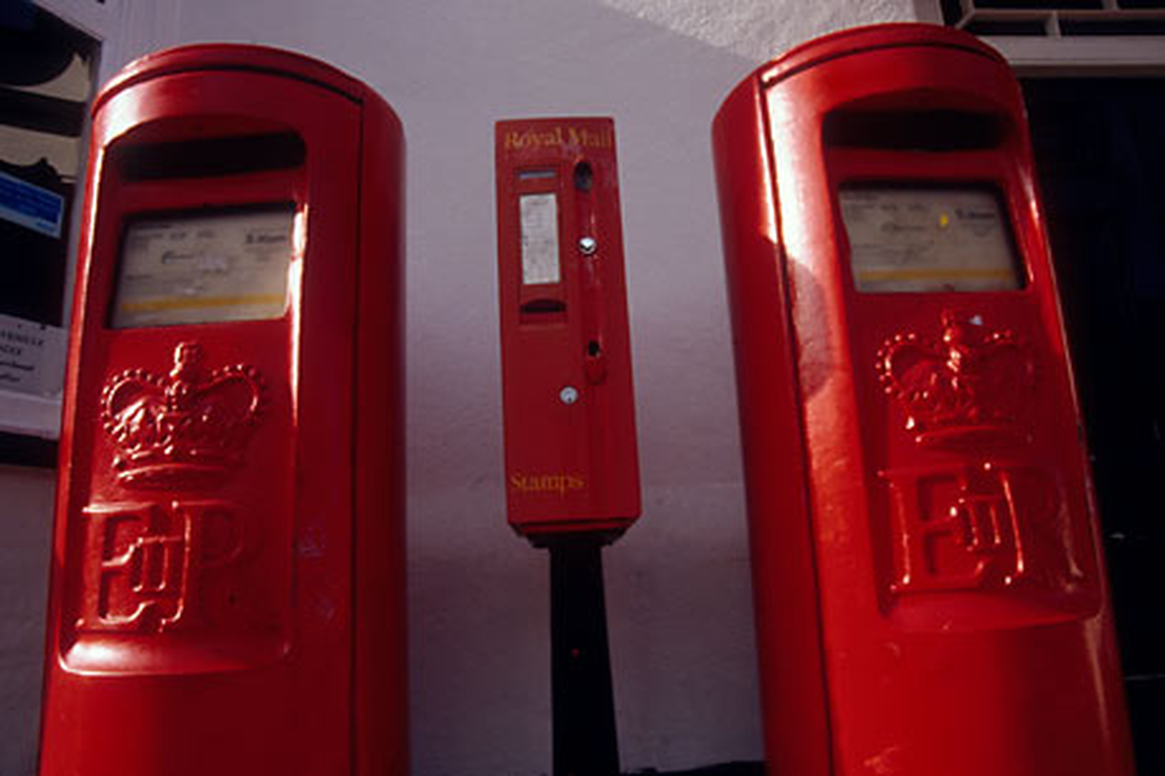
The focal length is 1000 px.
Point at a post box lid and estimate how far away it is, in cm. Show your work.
Location: (232, 64)
Edge pixels: (110, 79), (366, 87)
Size in the image = sqrt((366 - 110)**2 + (87 - 79)**2) = 256 px
True size ~ 37.1 cm
Distance = focal length * true size / size in the image = 1000 * 37.1 / 256 = 144.9 cm
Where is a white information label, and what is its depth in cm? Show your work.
Location: (204, 270)
Edge pixels: (118, 287), (293, 249)
Size in the image = sqrt((293 - 118)**2 + (287 - 249)**2) = 179 px
True size ~ 25.7 cm
Distance = focal length * true size / size in the image = 1000 * 25.7 / 179 = 143.6 cm
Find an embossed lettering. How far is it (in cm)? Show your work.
Location: (153, 564)
Edge pixels: (77, 620), (239, 510)
Size in the image = sqrt((239 - 77)**2 + (620 - 510)**2) = 196 px
True size ~ 25.3 cm
Distance = focal length * true size / size in the image = 1000 * 25.3 / 196 = 129.1 cm
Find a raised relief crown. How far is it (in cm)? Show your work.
Location: (181, 419)
Edge pixels: (115, 445), (262, 391)
Size in the image = sqrt((262 - 115)**2 + (445 - 391)**2) = 157 px
True size ~ 20.9 cm
Distance = focal length * true size / size in the image = 1000 * 20.9 / 157 = 133.1 cm
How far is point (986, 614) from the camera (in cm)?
131.4
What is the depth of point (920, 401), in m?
1.384
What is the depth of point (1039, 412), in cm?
140.6
